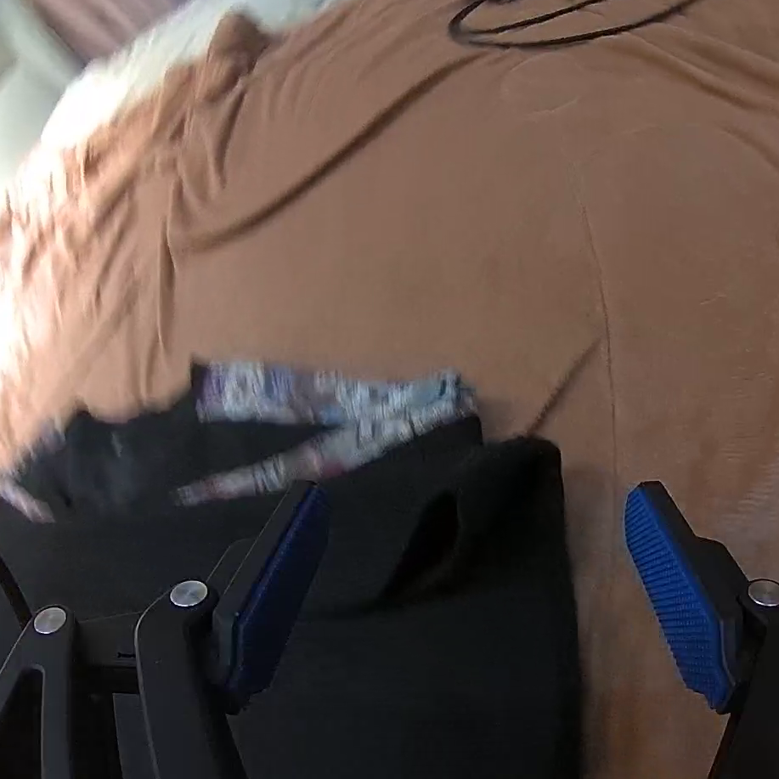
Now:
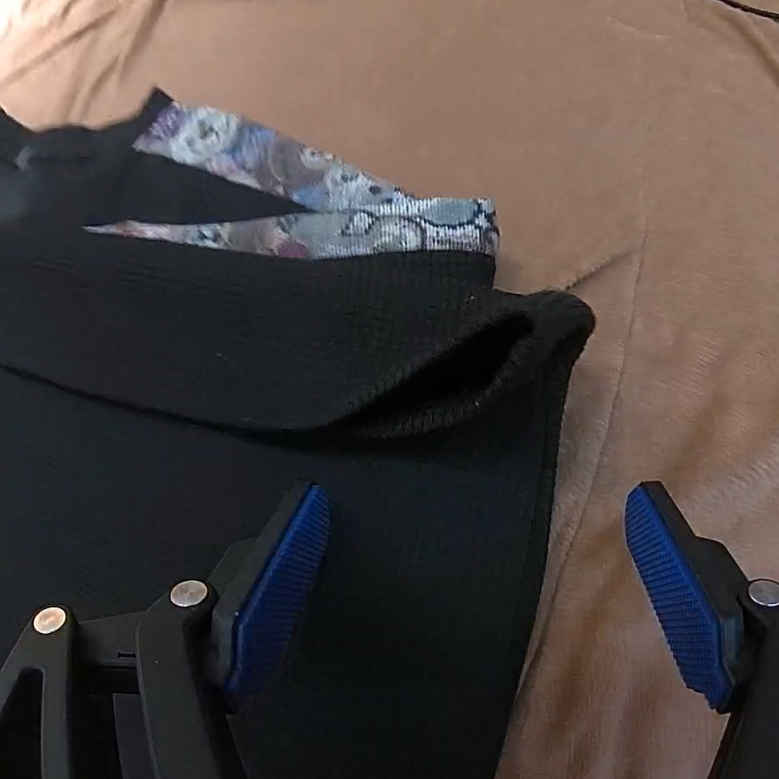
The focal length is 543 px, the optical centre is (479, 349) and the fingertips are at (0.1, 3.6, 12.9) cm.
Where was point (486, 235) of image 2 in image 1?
[458, 402]
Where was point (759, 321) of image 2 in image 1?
[735, 347]
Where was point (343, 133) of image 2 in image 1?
[343, 340]
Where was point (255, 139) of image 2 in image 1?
[279, 377]
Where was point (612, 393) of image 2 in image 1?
[610, 480]
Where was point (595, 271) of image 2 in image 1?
[568, 379]
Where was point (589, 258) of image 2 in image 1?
[559, 370]
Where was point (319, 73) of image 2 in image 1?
[309, 290]
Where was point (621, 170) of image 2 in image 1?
[572, 264]
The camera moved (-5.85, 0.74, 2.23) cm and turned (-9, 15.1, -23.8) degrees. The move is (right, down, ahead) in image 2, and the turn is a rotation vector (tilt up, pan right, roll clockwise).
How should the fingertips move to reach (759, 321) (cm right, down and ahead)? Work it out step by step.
In image 1: (735, 347)
Lens distortion: significant, but it mostly cancels in the depth
Corrected for the turn = (735, 347) rotated by (9, -15.1, 23.8) degrees = (577, 334)
Shift in x = 577 - 759 = -182 px
Pixels from centre = 577 - 479 = 98 px
Depth = (focal length * move right - pixels from centre * move ahead) / shift = (543 * (-5.85) - 98 * 2.23) / (-182) = (-3176.55 - 218.54) / (-182) = -3395.09 / (-182) = 18.7 cm
Right of the camera ~ 10.7 cm
Down from the camera ~ -1.1 cm
From the fingertips = (right, down, depth) - fingertips = (10.7, -1.1, 18.7) - (0.1, 3.6, 12.9) = (10.6, -4.7, 5.8) cm
Between the fingers? no
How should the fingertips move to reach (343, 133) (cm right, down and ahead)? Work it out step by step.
In image 1: (343, 340)
Lens distortion: significant, but it mostly cancels in the depth
Corrected for the turn = (343, 340) rotated by (9, -15.1, 23.8) degrees = (212, 156)
Shift in x = 212 - 343 = -131 px
Pixels from centre = 212 - 479 = -267 px
Depth = (focal length * move right - pixels from centre * move ahead) / shift = (543 * (-5.85) - (-267) * 2.23) / (-131) = (-3176.55 - (-595.41)) / (-131) = -2581.14 / (-131) = 19.7 cm
Right of the camera ~ -5.3 cm
Down from the camera ~ -8.5 cm
From the fingertips = (right, down, depth) - fingertips = (-5.3, -8.5, 19.7) - (0.1, 3.6, 12.9) = (-5.4, -12.1, 6.8) cm
Between the fingers? no
